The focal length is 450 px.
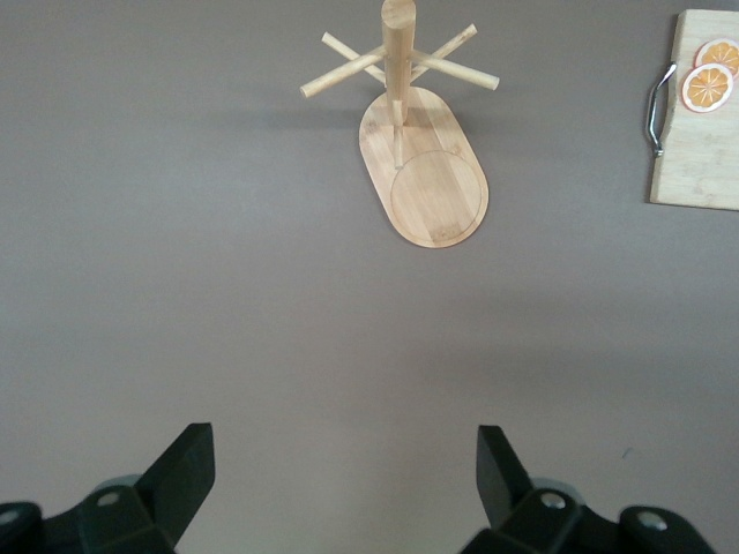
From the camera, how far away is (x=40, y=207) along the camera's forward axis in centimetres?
62.8

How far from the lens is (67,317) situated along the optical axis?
0.64 metres

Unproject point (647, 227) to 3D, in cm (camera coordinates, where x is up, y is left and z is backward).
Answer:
(7.3, -36.8, -59.7)

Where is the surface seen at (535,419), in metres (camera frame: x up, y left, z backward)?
(-0.194, -0.229, -0.630)

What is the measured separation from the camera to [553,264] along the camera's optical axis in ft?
1.99

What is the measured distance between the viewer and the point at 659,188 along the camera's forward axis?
0.57 m

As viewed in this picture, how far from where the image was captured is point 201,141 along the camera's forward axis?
609 mm

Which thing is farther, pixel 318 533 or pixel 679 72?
pixel 318 533

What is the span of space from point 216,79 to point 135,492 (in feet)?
1.99

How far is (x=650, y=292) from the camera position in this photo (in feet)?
1.99

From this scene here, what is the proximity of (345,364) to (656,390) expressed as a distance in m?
0.43

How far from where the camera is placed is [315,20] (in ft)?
1.93

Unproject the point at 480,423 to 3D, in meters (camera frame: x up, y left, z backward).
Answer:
(-0.200, -0.153, -0.634)

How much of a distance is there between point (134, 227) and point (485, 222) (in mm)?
488

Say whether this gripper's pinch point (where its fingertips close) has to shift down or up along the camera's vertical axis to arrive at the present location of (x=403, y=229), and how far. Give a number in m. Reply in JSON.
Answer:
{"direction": "up", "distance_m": 0.133}

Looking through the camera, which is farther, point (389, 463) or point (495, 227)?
point (389, 463)

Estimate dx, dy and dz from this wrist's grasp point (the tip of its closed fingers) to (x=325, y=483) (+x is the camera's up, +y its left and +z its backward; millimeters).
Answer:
(-233, 60, -489)

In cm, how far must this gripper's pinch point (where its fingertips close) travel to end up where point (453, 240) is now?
46.6

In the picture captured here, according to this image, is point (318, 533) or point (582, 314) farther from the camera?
point (318, 533)

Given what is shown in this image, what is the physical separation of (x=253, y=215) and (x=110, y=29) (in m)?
0.31

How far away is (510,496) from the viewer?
0.374 ft

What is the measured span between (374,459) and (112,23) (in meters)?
0.70

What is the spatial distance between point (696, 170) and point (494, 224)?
0.26 meters

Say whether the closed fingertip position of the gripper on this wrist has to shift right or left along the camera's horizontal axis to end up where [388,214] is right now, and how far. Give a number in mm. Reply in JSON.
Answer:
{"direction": "right", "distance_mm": 31}

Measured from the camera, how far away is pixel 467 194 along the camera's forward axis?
1.943 ft
